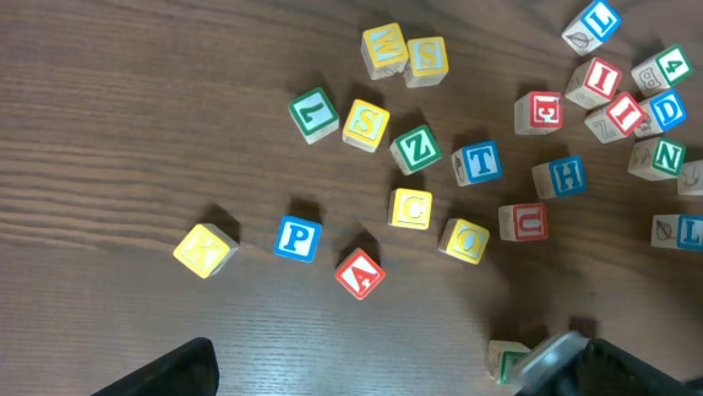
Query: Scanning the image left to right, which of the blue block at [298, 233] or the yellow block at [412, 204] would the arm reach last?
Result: The yellow block
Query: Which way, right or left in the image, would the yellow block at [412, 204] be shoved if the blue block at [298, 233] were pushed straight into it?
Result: Right
